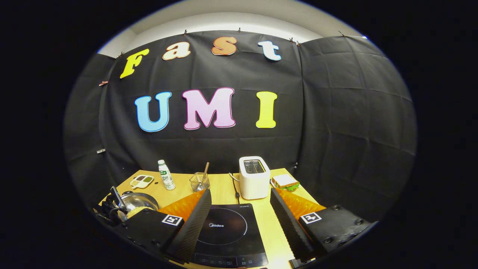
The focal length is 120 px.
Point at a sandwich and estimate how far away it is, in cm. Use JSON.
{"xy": [284, 182], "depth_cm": 54.0}
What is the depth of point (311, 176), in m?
0.872
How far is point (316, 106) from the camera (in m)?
0.839
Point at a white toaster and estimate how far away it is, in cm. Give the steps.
Location: (254, 176)
Edge pixels: (239, 177), (270, 177)
Span in the image = 270 - 239 = 31 px
True span ≈ 12.8 cm
Depth = focal length · true span / span in the image = 120 · 12.8 / 31 = 49.5 cm
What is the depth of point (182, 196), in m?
0.517
